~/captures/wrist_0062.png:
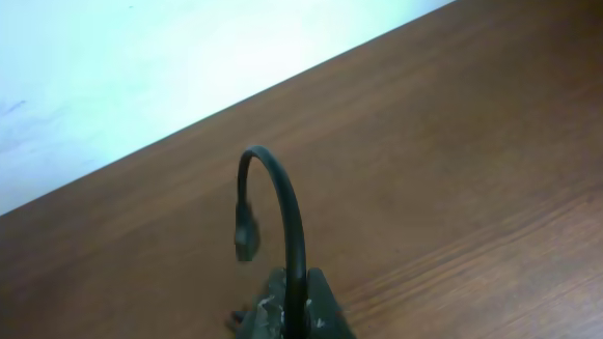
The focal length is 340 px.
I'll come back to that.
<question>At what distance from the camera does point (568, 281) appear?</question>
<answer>about 390 mm</answer>
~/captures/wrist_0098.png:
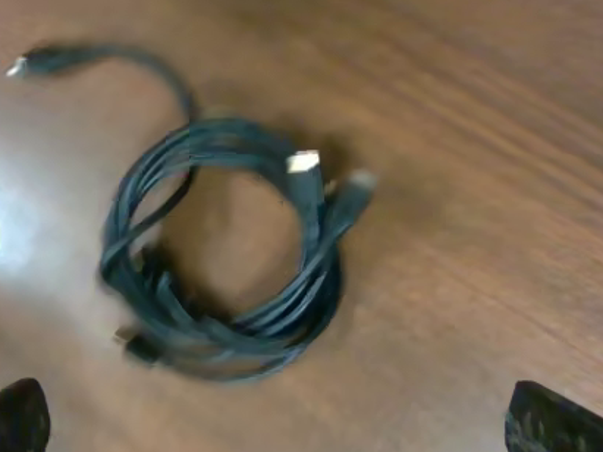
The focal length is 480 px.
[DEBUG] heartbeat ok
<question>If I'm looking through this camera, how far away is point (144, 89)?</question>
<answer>about 299 mm</answer>
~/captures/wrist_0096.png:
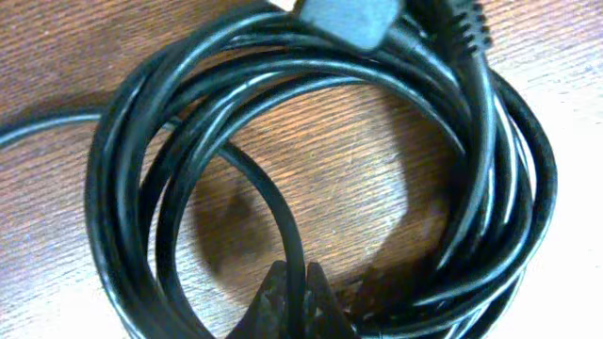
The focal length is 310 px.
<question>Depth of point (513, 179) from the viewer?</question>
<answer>about 97 mm</answer>
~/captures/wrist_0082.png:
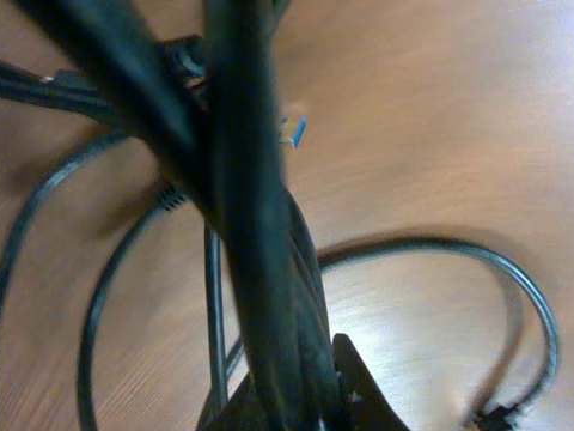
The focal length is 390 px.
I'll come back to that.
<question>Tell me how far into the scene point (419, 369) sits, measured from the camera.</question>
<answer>about 202 mm</answer>
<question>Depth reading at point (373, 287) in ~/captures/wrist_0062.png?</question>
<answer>about 424 mm</answer>
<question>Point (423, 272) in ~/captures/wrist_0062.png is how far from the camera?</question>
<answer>about 423 mm</answer>
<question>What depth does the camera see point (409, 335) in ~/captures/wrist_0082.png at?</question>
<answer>about 192 mm</answer>
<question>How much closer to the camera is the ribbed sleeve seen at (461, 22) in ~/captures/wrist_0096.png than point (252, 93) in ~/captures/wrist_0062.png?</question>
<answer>546 mm</answer>
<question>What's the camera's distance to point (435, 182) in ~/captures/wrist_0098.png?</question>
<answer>about 268 mm</answer>
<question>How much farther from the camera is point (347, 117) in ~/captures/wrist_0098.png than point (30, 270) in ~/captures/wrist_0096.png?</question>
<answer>167 mm</answer>
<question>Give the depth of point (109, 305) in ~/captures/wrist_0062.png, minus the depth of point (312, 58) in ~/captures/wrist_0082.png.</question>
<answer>337 mm</answer>
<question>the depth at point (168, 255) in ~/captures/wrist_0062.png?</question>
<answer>about 496 mm</answer>
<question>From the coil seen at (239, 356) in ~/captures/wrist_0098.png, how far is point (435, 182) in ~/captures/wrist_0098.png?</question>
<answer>about 147 mm</answer>
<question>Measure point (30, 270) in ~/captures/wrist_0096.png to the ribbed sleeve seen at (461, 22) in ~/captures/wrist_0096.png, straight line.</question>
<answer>about 161 mm</answer>
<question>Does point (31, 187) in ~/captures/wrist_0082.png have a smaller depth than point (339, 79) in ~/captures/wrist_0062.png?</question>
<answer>yes</answer>
